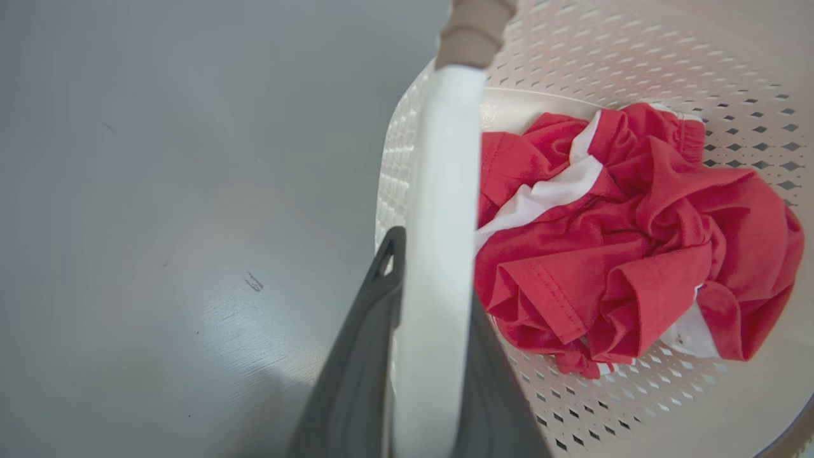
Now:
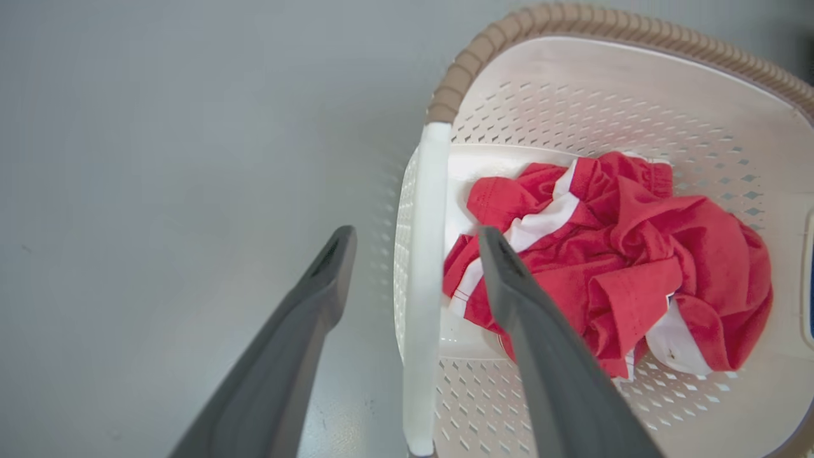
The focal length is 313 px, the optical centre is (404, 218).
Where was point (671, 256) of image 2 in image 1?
[707, 241]
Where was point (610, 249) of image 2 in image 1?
[633, 226]
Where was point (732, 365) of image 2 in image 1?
[745, 355]
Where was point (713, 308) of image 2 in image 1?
[733, 293]
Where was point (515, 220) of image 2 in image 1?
[522, 187]
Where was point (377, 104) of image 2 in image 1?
[349, 27]
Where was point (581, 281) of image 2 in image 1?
[600, 268]
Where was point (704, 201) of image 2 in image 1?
[752, 176]
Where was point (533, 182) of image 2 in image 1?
[546, 138]
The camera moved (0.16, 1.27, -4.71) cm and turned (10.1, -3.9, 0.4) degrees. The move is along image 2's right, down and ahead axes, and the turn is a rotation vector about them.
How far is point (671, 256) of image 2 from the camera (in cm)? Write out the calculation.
Same point in image 1: (707, 241)
Lens distortion: too large to triangulate
Depth ≈ 18.5 cm
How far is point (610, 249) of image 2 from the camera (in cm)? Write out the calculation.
Same point in image 1: (633, 226)
Lens distortion: small
Corrected for the turn = (633, 226) rotated by (-10.1, 3.9, -0.4) degrees = (673, 282)
Disparity in x = 673 - 610 = 63 px
Pixels from centre = 673 - 404 = 269 px
Depth = (focal length * move right - pixels from centre * move ahead) / disparity = (313 * 0.16 - 269 * (-4.71)) / 63 = (50.08 - (-1266.99)) / 63 = 1317.07 / 63 = 20.9 cm
